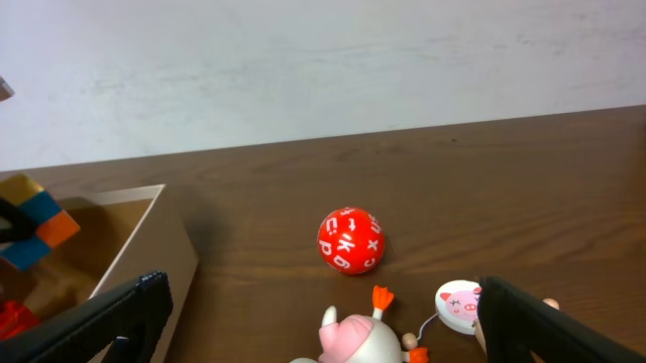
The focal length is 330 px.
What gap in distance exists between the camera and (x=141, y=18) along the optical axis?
1.699ft

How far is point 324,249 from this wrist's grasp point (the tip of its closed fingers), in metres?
0.205

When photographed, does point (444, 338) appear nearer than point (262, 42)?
Yes

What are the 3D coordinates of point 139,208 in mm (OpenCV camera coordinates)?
(-172, 27, 311)

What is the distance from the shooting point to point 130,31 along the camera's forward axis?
52.8 centimetres

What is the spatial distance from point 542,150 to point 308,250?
1.239ft

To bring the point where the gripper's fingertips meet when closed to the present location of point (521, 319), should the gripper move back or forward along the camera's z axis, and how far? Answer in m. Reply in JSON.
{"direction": "back", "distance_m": 0.018}

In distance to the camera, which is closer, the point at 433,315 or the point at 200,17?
the point at 433,315

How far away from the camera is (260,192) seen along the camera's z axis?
0.474 m

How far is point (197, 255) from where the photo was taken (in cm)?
37.3

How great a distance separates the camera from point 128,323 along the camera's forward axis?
7.7 cm

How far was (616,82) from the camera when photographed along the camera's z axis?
55.1 cm

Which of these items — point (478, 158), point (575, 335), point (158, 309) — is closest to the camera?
point (575, 335)

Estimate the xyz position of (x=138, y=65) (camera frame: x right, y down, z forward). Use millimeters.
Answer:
(-309, -197, 555)

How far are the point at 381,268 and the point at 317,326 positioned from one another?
0.280 ft

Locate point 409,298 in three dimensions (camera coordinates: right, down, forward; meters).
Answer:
(0.079, 0.105, 0.287)

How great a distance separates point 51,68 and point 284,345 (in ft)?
2.037

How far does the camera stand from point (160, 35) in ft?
1.740

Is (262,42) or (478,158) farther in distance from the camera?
(262,42)

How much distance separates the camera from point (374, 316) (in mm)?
258

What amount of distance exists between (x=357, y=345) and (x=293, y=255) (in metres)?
0.160

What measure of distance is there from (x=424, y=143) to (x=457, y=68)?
140 millimetres

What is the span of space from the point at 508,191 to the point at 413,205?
0.390ft

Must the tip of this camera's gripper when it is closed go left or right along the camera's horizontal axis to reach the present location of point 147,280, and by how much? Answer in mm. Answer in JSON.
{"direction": "left", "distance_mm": 46}

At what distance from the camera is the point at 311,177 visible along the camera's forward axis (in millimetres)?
490

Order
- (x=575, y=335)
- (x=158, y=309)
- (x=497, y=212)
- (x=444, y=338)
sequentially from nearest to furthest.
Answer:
(x=575, y=335)
(x=158, y=309)
(x=444, y=338)
(x=497, y=212)

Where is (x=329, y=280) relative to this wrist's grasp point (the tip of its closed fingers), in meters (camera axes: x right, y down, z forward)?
(0.009, 0.062, 0.221)
